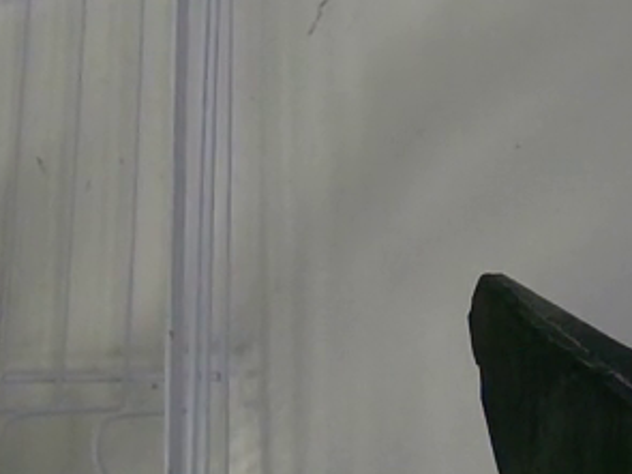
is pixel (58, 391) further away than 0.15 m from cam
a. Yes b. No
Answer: a. Yes
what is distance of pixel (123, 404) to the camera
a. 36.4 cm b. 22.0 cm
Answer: a. 36.4 cm
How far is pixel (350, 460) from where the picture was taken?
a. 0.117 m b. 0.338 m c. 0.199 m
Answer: b. 0.338 m
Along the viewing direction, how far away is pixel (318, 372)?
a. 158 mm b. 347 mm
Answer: b. 347 mm
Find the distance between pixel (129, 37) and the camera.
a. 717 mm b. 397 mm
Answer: b. 397 mm
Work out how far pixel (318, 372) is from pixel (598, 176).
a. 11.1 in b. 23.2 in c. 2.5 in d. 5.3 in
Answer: d. 5.3 in
